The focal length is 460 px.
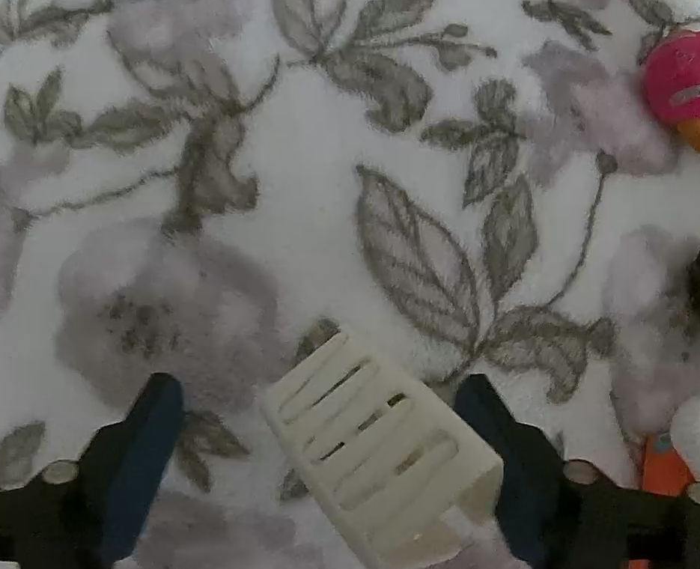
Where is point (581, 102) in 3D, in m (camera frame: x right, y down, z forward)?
(0.080, -0.060, 0.133)

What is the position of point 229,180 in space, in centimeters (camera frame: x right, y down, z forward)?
(-3.5, -3.0, 12.7)

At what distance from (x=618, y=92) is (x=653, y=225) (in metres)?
0.049

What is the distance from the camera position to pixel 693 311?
128 mm

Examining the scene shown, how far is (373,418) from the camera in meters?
0.089

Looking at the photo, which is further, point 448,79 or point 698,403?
point 448,79

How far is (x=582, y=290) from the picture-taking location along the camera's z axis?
0.418 ft

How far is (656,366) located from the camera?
0.126m

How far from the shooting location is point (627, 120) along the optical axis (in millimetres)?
133

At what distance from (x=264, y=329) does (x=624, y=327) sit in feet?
0.361

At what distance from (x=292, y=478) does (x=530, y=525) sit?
0.070m

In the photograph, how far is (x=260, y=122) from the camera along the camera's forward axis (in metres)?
0.129

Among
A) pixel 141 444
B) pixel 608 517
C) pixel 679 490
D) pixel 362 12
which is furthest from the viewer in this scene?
pixel 362 12

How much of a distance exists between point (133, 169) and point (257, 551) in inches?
4.75

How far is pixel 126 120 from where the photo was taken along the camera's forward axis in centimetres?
12.8

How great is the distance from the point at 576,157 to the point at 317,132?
8.3 cm

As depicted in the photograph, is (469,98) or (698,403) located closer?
(698,403)

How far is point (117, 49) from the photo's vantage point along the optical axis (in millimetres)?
130

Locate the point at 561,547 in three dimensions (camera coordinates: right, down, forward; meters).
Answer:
(0.035, 0.043, 0.061)

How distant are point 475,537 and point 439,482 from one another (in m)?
0.068

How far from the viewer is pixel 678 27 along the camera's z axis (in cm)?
13.5

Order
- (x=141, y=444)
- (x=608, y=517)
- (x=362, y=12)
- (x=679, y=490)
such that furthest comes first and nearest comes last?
(x=362, y=12), (x=679, y=490), (x=141, y=444), (x=608, y=517)

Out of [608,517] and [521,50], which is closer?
[608,517]
